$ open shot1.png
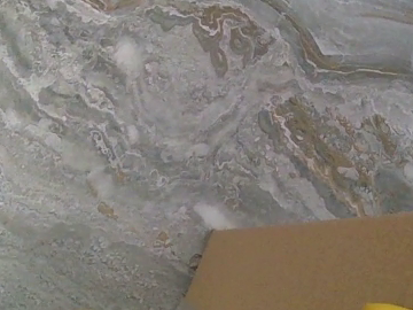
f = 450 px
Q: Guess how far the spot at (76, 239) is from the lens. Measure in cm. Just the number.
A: 23.5
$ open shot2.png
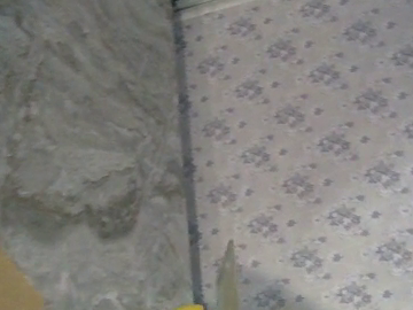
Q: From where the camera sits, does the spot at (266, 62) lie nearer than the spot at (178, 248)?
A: No.
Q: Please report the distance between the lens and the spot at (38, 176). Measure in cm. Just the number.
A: 41.5
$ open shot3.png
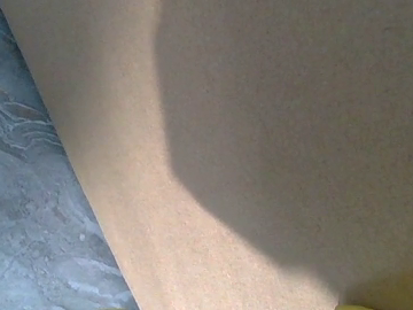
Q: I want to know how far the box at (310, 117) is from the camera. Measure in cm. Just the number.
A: 7.5
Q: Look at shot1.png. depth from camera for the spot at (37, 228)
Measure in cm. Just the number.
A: 23.1
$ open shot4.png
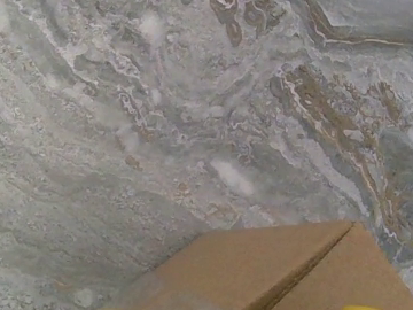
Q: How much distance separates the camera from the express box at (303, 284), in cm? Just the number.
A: 12.6
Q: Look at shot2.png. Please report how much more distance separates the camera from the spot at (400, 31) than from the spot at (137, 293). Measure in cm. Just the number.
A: 15.6
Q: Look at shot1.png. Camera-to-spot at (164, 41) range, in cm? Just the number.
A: 27.5
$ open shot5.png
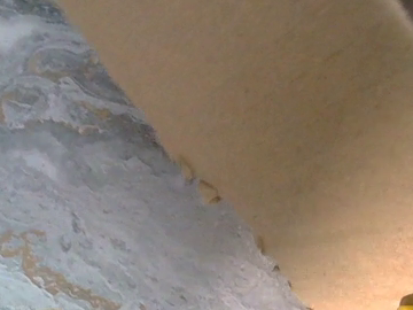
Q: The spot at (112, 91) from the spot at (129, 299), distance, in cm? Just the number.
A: 9.9
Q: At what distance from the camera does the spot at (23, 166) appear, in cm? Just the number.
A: 20.9
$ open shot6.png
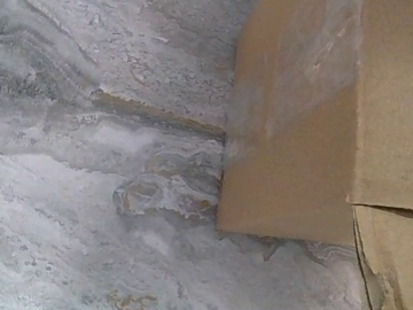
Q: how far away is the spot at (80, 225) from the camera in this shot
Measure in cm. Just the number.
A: 25.8
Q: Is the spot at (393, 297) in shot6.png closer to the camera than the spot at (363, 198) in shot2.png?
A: Yes.
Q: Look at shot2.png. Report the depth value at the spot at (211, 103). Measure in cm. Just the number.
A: 79.9
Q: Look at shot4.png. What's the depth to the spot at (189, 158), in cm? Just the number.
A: 28.6
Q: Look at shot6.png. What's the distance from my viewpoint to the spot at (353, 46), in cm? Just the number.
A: 12.7
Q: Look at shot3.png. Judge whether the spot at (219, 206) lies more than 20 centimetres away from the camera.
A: No.
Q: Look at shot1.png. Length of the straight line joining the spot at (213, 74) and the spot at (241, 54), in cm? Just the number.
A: 2.5
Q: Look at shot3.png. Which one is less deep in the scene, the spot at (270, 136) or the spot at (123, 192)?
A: spot at (270, 136)
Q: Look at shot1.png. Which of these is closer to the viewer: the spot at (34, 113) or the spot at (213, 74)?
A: spot at (34, 113)
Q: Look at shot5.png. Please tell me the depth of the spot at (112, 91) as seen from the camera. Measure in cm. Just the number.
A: 21.5
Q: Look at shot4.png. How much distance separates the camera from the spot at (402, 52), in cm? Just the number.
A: 34.4
